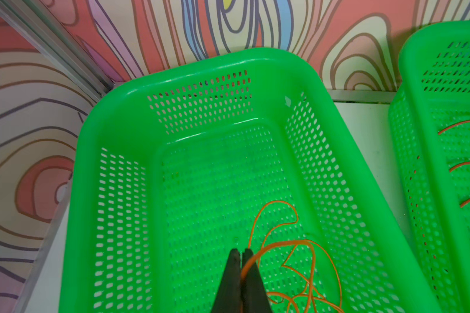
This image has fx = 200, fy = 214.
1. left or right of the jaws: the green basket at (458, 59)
right
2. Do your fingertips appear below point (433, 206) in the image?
yes
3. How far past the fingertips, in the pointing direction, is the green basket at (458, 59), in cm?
21.1
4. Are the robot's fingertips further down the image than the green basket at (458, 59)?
yes
